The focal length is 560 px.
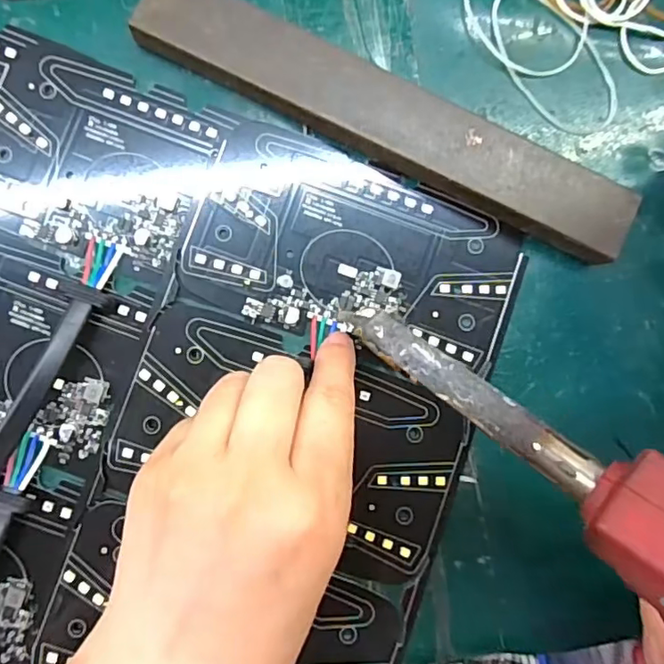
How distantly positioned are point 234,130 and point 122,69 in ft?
0.177

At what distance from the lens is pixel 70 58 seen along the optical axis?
211 millimetres

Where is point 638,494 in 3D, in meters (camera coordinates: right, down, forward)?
(0.075, 0.039, 0.151)

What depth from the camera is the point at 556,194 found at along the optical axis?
8.73 inches

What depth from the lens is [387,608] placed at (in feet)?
0.764

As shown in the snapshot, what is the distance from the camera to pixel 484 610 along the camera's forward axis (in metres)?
0.238

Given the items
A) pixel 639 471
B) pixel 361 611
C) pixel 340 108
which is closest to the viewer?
pixel 639 471

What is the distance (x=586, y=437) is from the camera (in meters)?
0.243

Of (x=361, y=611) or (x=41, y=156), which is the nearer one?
(x=41, y=156)

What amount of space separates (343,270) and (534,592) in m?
0.146

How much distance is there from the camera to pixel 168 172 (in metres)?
0.216

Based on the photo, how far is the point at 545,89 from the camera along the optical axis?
0.235 meters

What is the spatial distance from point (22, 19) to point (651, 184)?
0.274 metres

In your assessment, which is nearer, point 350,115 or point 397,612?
point 350,115

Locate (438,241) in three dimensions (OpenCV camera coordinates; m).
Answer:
(0.043, -0.038, 0.231)

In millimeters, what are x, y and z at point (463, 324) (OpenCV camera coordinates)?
(52, -4, 234)

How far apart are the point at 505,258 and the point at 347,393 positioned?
0.310 ft

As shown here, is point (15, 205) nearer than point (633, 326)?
Yes

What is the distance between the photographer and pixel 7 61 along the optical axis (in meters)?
0.207

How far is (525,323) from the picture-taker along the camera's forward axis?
238 millimetres

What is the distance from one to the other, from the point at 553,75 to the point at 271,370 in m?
0.173

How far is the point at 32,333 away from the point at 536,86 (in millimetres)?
232

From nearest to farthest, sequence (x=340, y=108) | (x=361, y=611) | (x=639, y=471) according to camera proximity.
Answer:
(x=639, y=471) → (x=340, y=108) → (x=361, y=611)
